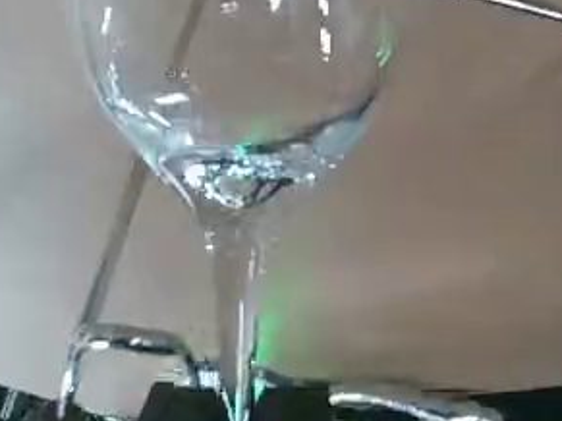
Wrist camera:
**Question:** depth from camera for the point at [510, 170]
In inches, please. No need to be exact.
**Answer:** 20 in

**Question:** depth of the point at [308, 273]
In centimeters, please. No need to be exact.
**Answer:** 75 cm

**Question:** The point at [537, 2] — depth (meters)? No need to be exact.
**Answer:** 0.37 m

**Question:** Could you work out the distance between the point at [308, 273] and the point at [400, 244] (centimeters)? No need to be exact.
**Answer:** 13 cm

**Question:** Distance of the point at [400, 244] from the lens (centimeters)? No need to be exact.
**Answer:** 65 cm

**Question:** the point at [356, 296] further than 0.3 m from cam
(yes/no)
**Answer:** yes

